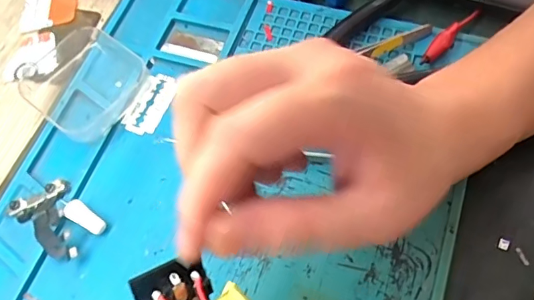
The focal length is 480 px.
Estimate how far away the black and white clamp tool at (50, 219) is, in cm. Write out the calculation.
Opposite edges: (19, 197), (76, 258)
Physical size across the line of sight: about 4.6 cm
Apparent size = sqrt((76 - 19)^2 + (258 - 197)^2) = 83 px
Distance from the camera = focal length * physical size / apparent size = 480 * 4.6 / 83 = 26.6 cm
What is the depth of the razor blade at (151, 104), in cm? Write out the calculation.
Opposite edges: (169, 75), (132, 133)
Physical size across the line of sight: about 4.2 cm
Apparent size = sqrt((169 - 132)^2 + (133 - 75)^2) = 69 px
Distance from the camera = focal length * physical size / apparent size = 480 * 4.2 / 69 = 29.2 cm
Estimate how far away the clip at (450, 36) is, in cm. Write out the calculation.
Opposite edges: (424, 63), (478, 9)
Physical size across the line of sight: about 4.8 cm
Apparent size = sqrt((478 - 424)^2 + (63 - 9)^2) = 76 px
Distance from the camera = focal length * physical size / apparent size = 480 * 4.8 / 76 = 30.3 cm
